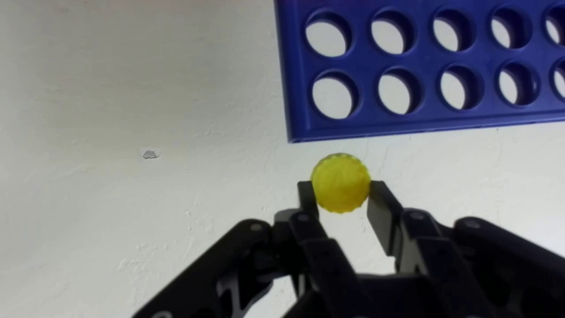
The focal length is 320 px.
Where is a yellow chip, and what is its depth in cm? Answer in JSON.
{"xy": [340, 178], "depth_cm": 16.4}
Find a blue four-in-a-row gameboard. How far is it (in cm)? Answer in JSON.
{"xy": [530, 60], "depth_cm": 18.1}
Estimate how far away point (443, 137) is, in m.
0.44
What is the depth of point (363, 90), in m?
0.17
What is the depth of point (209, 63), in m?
0.36
